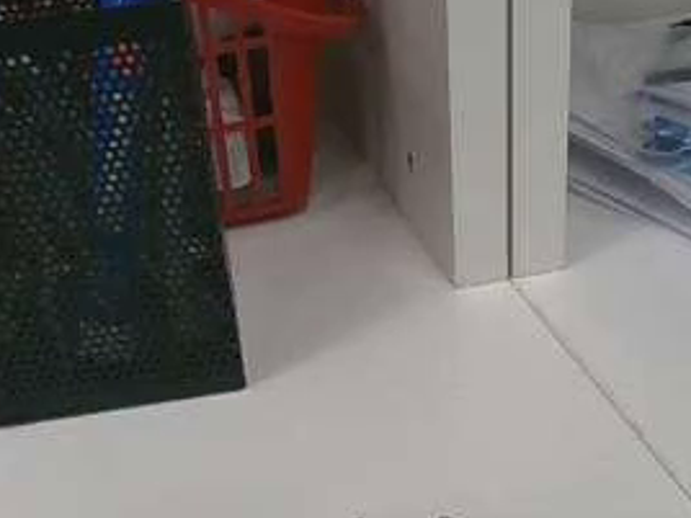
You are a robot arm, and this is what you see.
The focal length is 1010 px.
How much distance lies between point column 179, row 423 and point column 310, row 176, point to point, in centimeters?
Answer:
That's roughly 14.5 centimeters.
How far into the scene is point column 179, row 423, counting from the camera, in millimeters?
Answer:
I'd estimate 277 millimeters.
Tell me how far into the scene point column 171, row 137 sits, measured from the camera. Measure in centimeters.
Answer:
Somewhere near 25.3 centimeters.
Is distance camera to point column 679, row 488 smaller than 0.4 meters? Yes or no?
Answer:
Yes
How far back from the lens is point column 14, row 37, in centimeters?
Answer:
Maybe 23.5 centimeters.
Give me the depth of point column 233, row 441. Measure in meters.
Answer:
Its depth is about 0.269 meters.
